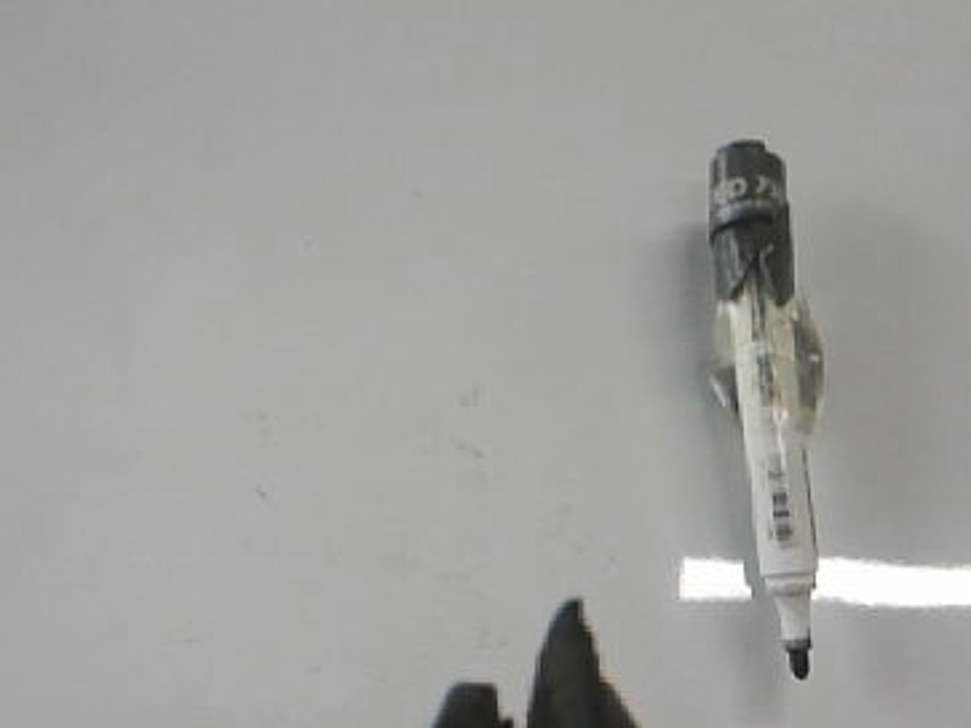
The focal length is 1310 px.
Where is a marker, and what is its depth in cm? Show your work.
Pixel: (769, 368)
Edges: (763, 145), (772, 597)
Span in pixels = sqrt((772 - 763)**2 + (597 - 145)**2) = 452 px
Real span ~ 11.4 cm
Depth = focal length * real span / span in pixels = 1310 * 11.4 / 452 = 33.0 cm
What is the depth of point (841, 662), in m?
0.344
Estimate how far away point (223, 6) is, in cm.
37.5
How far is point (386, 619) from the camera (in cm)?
35.0
